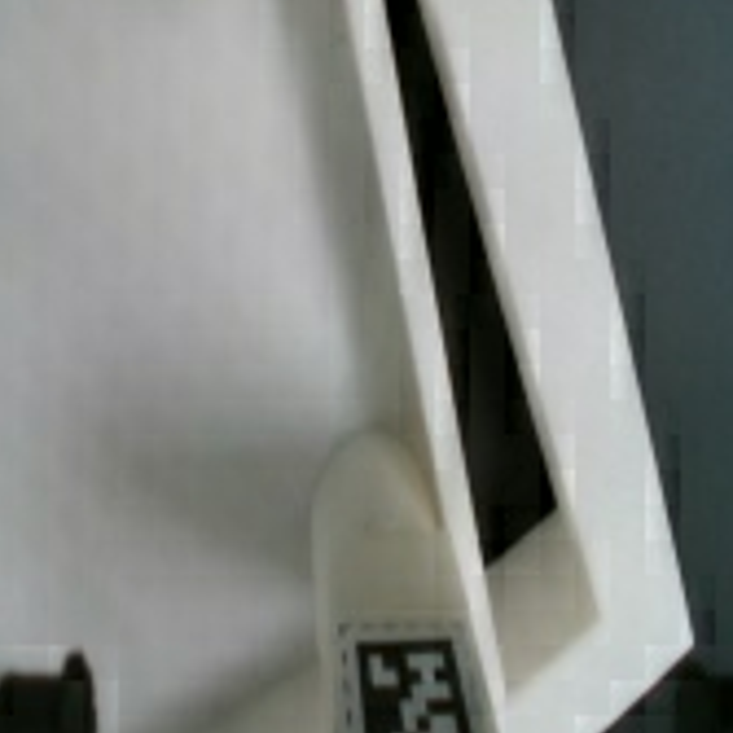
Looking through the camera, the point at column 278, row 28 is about 6.1 in away.
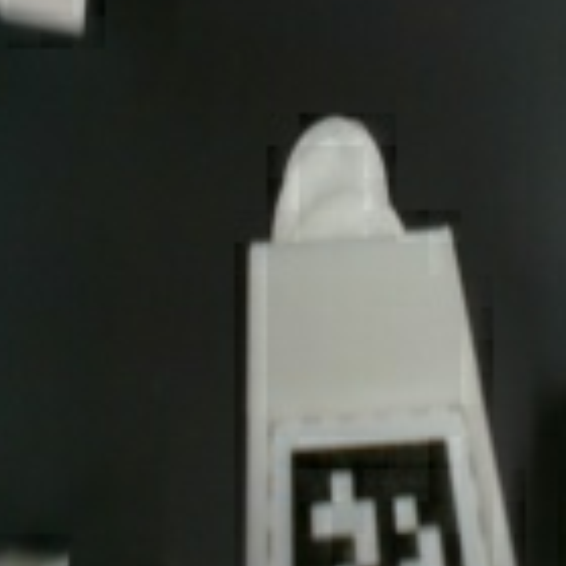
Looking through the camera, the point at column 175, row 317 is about 9.4 in away.
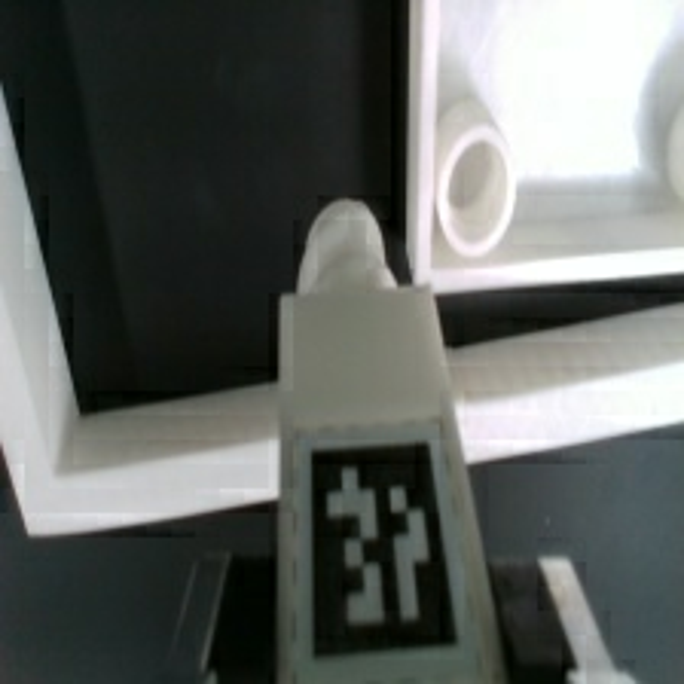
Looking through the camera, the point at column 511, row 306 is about 10.1 in away.
